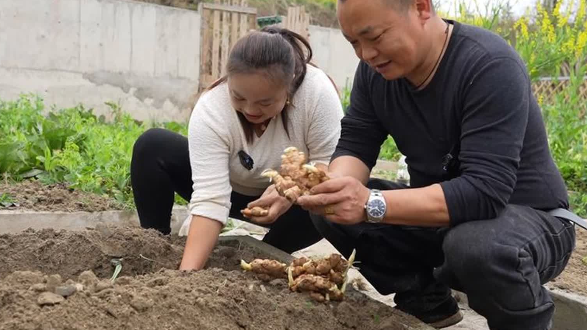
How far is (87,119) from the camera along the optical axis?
7.55 m

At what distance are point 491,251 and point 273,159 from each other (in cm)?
107

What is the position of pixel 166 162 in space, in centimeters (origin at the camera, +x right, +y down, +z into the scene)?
(-56, -1, 304)

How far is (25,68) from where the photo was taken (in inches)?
366

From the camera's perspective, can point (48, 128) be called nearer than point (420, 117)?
No

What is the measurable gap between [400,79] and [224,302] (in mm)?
916

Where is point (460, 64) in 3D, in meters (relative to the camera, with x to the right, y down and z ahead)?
(0.50, -0.30, 2.09)

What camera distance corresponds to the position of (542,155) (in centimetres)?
218

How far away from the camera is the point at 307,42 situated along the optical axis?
9.16ft

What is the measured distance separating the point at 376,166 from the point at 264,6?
29.9ft

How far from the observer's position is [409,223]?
2.01m

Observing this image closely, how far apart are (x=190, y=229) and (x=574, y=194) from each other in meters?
3.24

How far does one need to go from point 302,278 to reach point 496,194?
2.21 ft

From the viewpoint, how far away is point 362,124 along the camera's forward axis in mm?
2504

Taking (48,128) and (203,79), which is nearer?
(48,128)

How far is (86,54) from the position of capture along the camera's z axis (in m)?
9.90

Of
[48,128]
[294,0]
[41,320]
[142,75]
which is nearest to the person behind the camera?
[41,320]

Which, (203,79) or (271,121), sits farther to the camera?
(203,79)

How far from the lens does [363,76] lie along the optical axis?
2.46m

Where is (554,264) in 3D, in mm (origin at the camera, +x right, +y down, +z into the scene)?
(810, 309, 2195)

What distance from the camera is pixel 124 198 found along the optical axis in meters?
4.31

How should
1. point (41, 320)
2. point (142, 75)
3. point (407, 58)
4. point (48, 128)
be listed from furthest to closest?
point (142, 75) > point (48, 128) > point (407, 58) > point (41, 320)

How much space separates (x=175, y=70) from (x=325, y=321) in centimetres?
912
